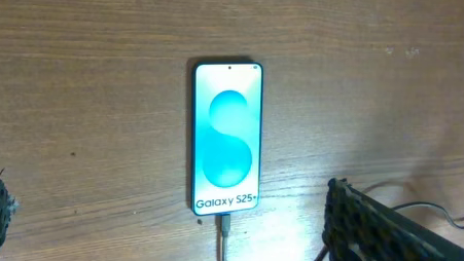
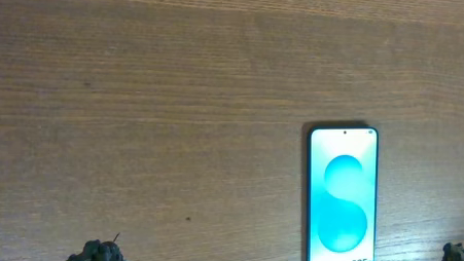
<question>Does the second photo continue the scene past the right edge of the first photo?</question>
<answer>no</answer>
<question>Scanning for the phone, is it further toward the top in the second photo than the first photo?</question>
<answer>no</answer>
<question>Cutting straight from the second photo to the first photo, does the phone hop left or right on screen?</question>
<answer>left</answer>
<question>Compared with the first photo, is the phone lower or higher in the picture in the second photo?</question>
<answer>lower</answer>
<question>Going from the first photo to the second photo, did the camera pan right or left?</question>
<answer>left</answer>
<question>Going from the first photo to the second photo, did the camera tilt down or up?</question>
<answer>up</answer>
